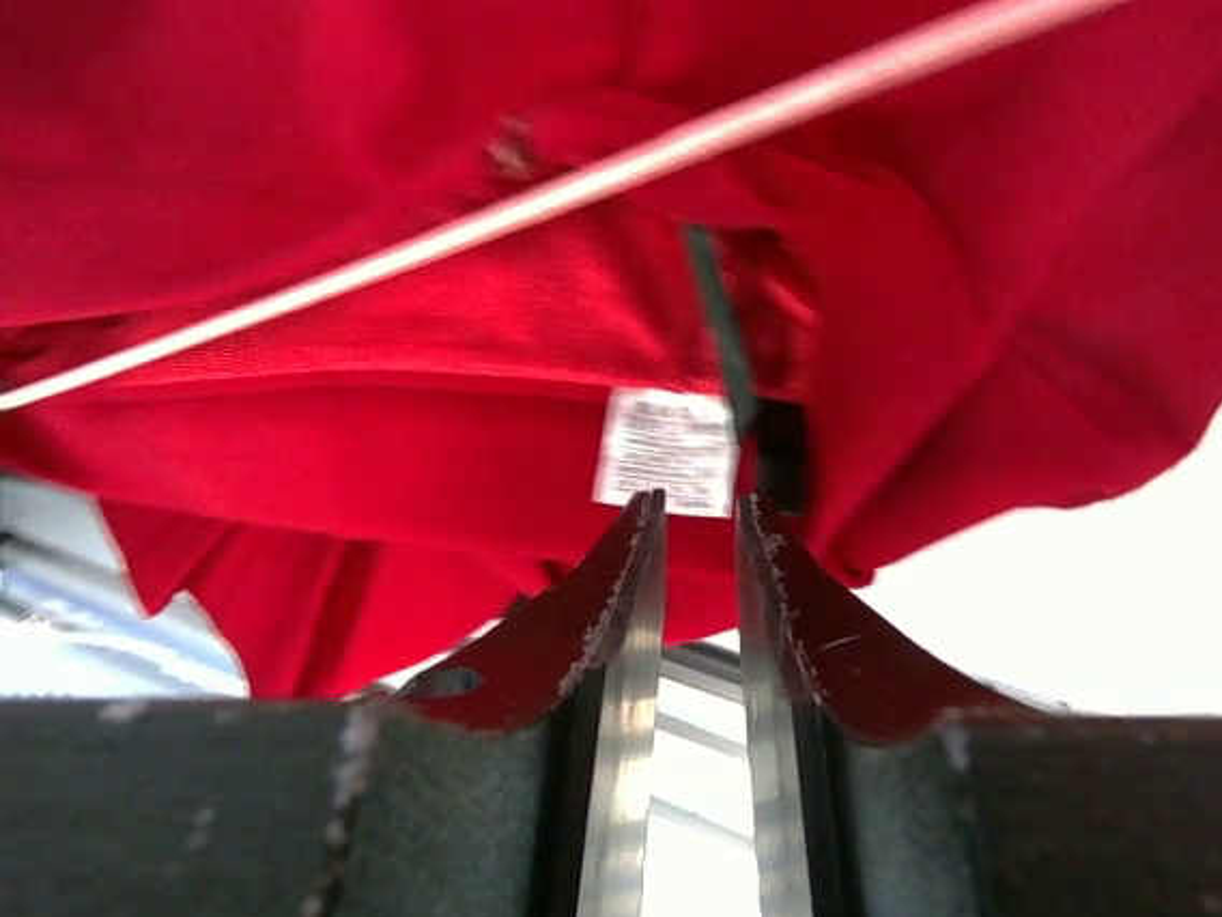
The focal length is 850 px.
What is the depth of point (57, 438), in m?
0.220
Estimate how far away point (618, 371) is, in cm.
18.3
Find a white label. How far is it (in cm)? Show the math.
Position in the image: (668, 440)
Endpoints: (603, 442), (737, 461)
Size in the image = √((737 − 603)² + (461 − 442)²) = 135 px
True size ≈ 3.1 cm
Depth = focal length × true size / size in the image = 850 × 3.1 / 135 = 19.5 cm
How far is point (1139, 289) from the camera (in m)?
0.162
